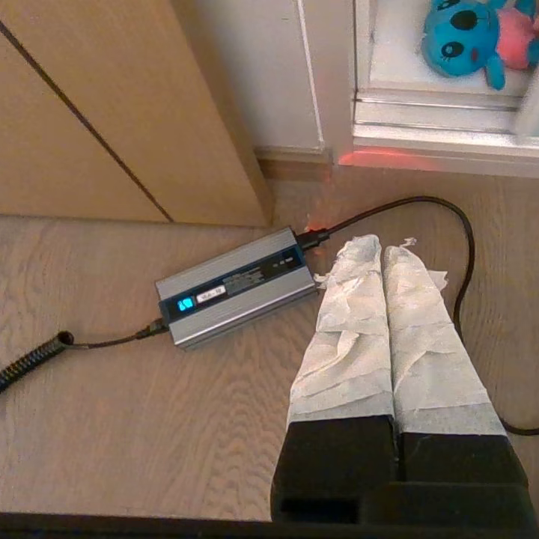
Question: Which has the larger distance to the camera, the pink shirt at pixel (514, 40) or the brown wood-grain side panel at pixel (0, 111)?
Answer: the pink shirt

Question: distance camera the ribbed floor track at pixel (434, 111)
Answer in millimeters.
Answer: roughly 777 millimeters

Question: Quick check: width of the grey power adapter at pixel (236, 285), in millimeters?
Answer: roughly 107 millimeters

Question: real length of the grey power adapter at pixel (236, 285), in millimeters?
Answer: roughly 225 millimeters

